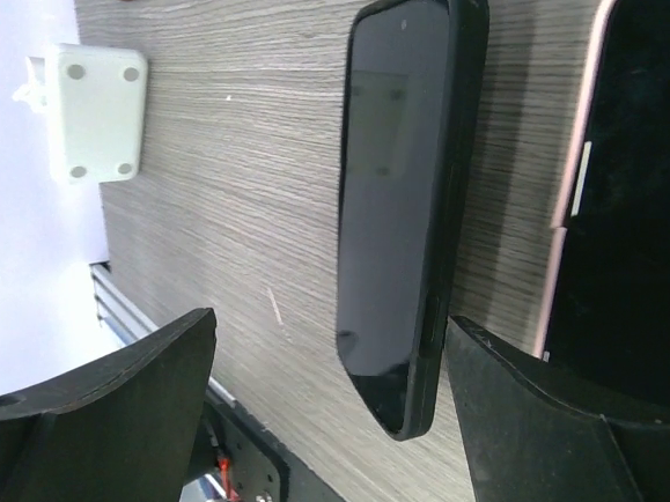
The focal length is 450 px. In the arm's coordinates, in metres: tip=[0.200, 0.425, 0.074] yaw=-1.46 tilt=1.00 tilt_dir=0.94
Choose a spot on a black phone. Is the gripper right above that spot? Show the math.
Black phone: pixel (418, 48)
Where the gripper would land: (386, 309)
Gap right in the picture ~ 0.010 m
Gap up in the picture ~ 0.087 m
Picture right, in the arm's axes = (cos(yaw), sin(yaw)) = (cos(-1.46), sin(-1.46)) = (0.111, -0.994)
Picture up, in the arm's axes = (-sin(yaw), cos(yaw)) = (0.994, 0.111)
Move = gap right * picture right + gap up * picture up = 0.010 * (0.111, -0.994) + 0.087 * (0.994, 0.111) = (0.088, 0.000) m
Target = tip + move = (0.200, 0.425) + (0.088, 0.000) = (0.288, 0.425) m
Length of the move = sqrt(0.088**2 + 0.000**2) = 0.088 m
Lined up (within 0.02 m)? 0.088 >= 0.02, so no
